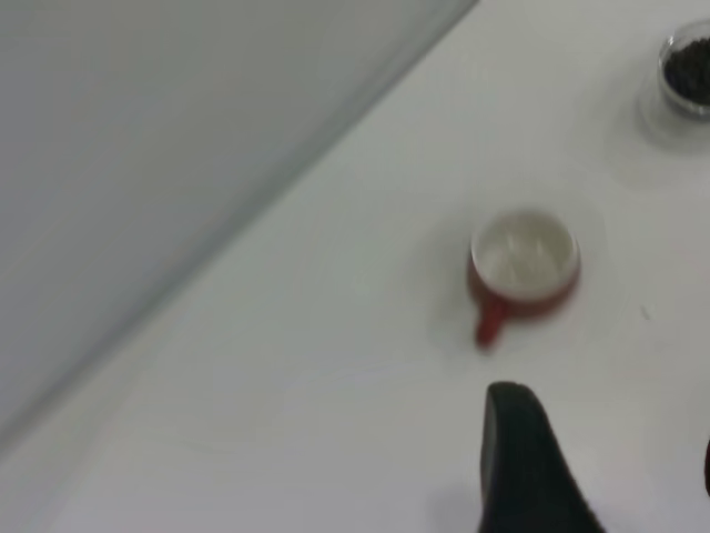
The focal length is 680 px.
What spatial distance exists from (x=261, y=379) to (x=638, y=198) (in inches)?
15.23

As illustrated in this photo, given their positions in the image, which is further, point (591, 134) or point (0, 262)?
point (591, 134)

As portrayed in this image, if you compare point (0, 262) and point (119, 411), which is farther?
point (119, 411)

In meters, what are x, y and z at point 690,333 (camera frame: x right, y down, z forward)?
(0.277, 0.050, 0.580)

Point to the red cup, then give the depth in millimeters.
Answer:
[524,273], 605 millimeters

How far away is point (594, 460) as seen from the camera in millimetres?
565

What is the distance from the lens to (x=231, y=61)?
1.922ft

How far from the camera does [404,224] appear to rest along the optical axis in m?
0.664

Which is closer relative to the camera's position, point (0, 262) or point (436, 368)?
point (0, 262)

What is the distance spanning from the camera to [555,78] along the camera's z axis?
68.0cm

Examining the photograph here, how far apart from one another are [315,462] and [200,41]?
0.371 metres

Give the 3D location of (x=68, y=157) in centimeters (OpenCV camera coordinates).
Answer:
(-22.6, -9.1, 52.8)

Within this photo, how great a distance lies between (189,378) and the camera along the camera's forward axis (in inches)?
25.93

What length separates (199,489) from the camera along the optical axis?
0.623 meters

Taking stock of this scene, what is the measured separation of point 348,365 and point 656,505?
0.913 ft

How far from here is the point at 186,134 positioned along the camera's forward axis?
0.602 meters

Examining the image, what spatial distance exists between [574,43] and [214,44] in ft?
1.178

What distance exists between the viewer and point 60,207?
0.553 metres
